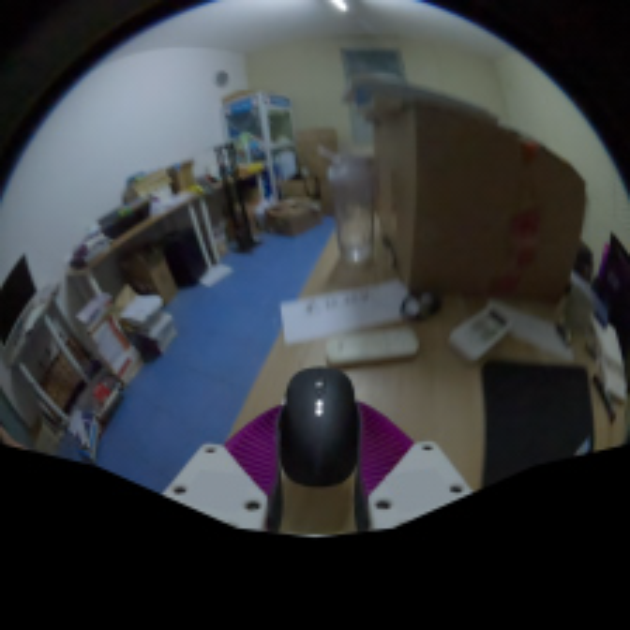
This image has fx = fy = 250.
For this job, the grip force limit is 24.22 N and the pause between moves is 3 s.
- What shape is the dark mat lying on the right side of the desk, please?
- The dark mat is roughly rectangular.
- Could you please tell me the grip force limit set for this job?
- The grip force limit is 24.22 N.
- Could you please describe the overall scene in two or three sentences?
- This is a cluttered indoor room with a blue floor and pale walls, seen through a wide-angle lens. A wooden desk on the right holds a big cardboard carton, a clear container, a sheet of paper and a dark mat. Along the left side there are more desks and shelves filled with boxes, books and papers.
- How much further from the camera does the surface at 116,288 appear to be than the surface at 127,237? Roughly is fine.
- approximately 0.36 m
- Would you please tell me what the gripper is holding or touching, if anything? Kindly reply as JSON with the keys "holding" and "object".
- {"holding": true, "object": "glossy black rounded object that looks like a computer mouse"}
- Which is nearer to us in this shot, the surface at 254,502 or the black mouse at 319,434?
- the surface at 254,502
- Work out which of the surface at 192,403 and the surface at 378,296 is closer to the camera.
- the surface at 378,296
